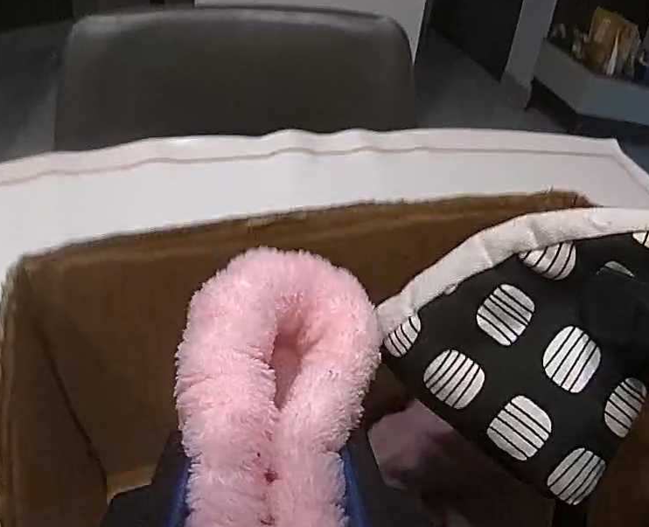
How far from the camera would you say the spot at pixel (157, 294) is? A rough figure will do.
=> 0.17 m
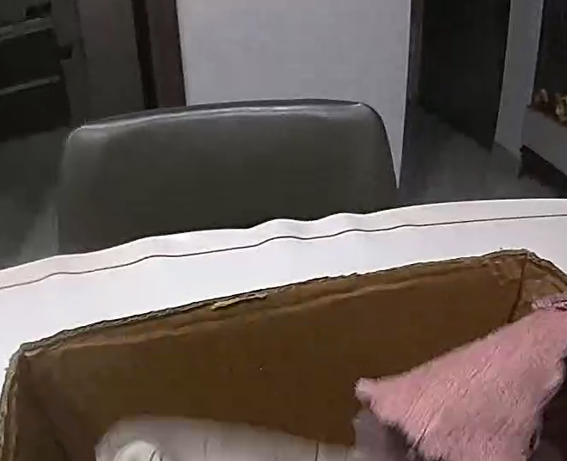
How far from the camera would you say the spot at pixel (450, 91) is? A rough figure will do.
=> 3.13 m
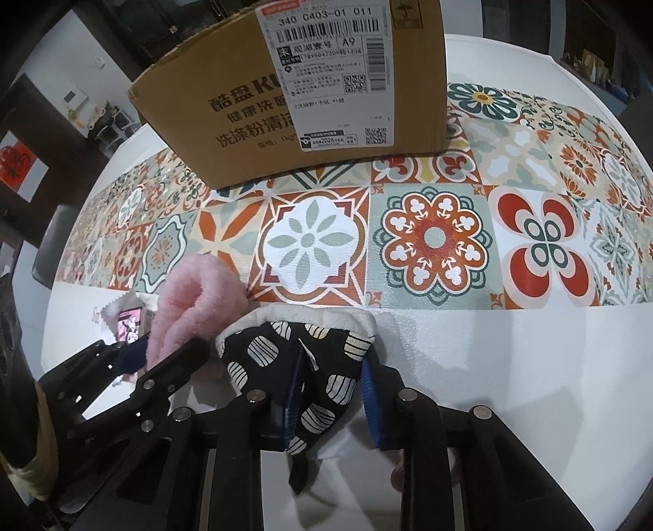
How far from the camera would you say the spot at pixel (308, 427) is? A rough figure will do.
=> 0.11 m
